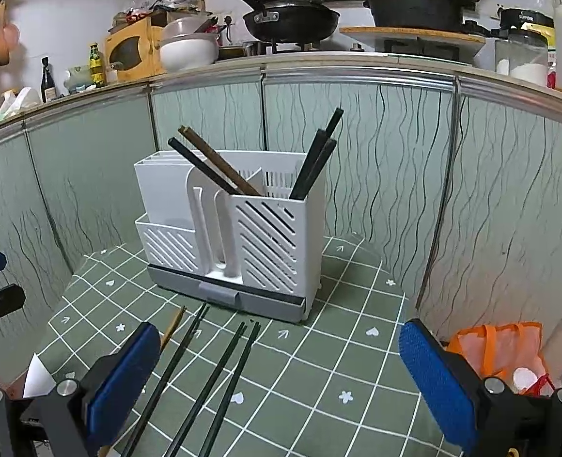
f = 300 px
the surface at (58, 78) observed depth:
0.944 m
the surface at (293, 70) depth estimate:
0.627 m
closest between the surface at (105, 342) and the surface at (478, 179):
the surface at (105, 342)
the surface at (502, 300) depth from viewpoint:
0.573 m
the surface at (209, 367) z-depth:
0.299 m
the surface at (455, 385) camera distance:
0.067 m
the surface at (58, 78) to the surface at (293, 70) dist:
1.129 m
